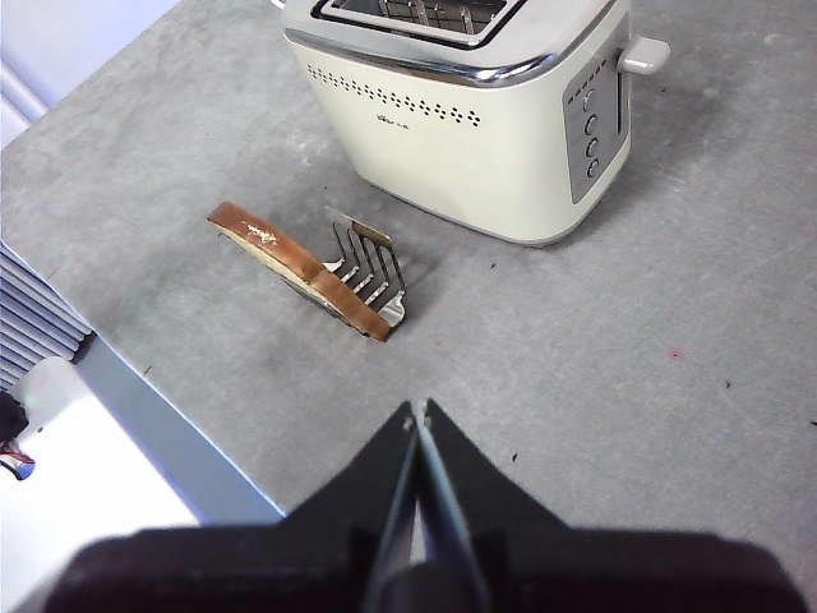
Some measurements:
To land the fingertips on the toaster, translate the gripper 38 mm right, 56 mm up and 274 mm forward.
The side of the gripper that the bread is on is the left.
In the pointing direction, the distance still to close between the jaws and the bread is 259 mm.
